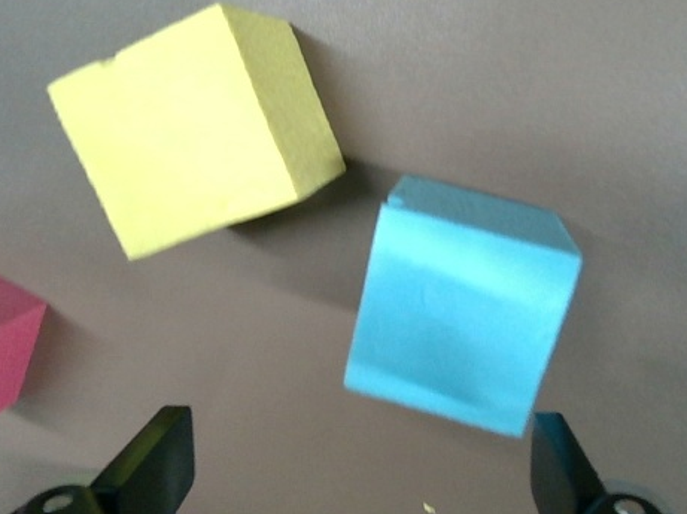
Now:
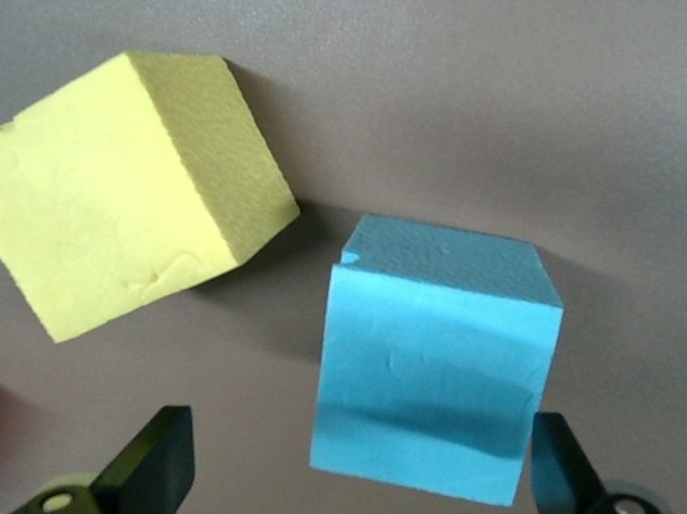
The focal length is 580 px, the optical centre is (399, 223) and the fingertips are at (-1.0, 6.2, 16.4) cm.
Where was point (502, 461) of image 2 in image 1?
[516, 393]
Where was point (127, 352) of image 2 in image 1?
[178, 287]
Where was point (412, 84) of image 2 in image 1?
[457, 58]
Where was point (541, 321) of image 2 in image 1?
[562, 267]
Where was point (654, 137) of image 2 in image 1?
[674, 123]
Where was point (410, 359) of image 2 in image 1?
[442, 294]
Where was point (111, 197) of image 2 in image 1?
[193, 130]
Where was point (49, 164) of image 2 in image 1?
[142, 97]
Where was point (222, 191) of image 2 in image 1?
[288, 135]
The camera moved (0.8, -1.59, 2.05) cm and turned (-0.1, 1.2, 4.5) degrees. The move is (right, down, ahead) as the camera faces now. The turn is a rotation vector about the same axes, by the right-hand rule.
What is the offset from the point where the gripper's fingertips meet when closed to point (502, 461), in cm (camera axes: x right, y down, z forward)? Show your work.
Same point in image 1: (516, 393)
Lens distortion: small
Without the rotation = (516, 393) rotated by (0.1, -1.2, -4.5) degrees = (516, 382)
Shift in y = 382 - 461 = -79 px
Pixels from centre = 382 - 223 = 159 px
Depth = (focal length × move down - pixels from centre × move ahead) / shift = (580 × (-1.59) - 159 × 2.05) / (-79) = (-922.2 - 325.95) / (-79) = -1248.15 / (-79) = 15.8 cm
Right of the camera = (x - centre x) × depth / focal length = (502 - 399) × 15.8 / 580 = 2.8 cm
Down from the camera = (y - centre y) × depth / focal length = (461 - 223) × 15.8 / 580 = 6.5 cm
From the fingertips = (right, down, depth) - fingertips = (2.8, 6.5, 15.8) - (-1.0, 6.2, 16.4) = (3.8, 0.3, -0.6) cm
Between the fingers? maybe
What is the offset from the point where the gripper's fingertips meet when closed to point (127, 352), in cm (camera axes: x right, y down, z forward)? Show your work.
Same point in image 1: (178, 287)
Lens distortion: small
Without the rotation = (178, 287) rotated by (0.1, -1.2, -4.5) degrees = (170, 304)
Shift in y = 304 - 352 = -48 px
Pixels from centre = 304 - 223 = 81 px
Depth = (focal length × move down - pixels from centre × move ahead) / shift = (580 × (-1.59) - 81 × 2.05) / (-48) = (-922.2 - 166.05) / (-48) = -1088.25 / (-48) = 22.7 cm
Right of the camera ≈ -10.8 cm
Down from the camera ≈ 5.1 cm
From the fingertips = (right, down, depth) - fingertips = (-10.8, 5.1, 22.7) - (-1.0, 6.2, 16.4) = (-9.8, -1.1, 6.3) cm
Between the fingers? no
